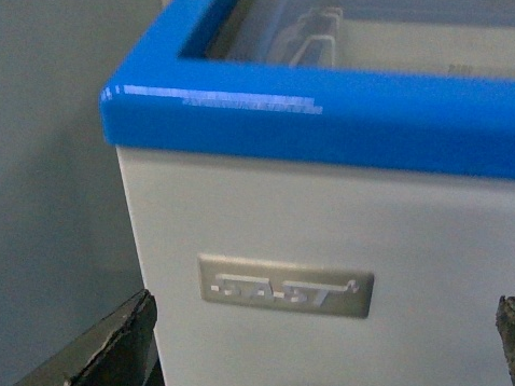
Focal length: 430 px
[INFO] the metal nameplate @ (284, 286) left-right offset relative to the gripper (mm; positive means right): -10
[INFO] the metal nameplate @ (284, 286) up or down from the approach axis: down
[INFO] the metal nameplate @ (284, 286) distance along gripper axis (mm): 77
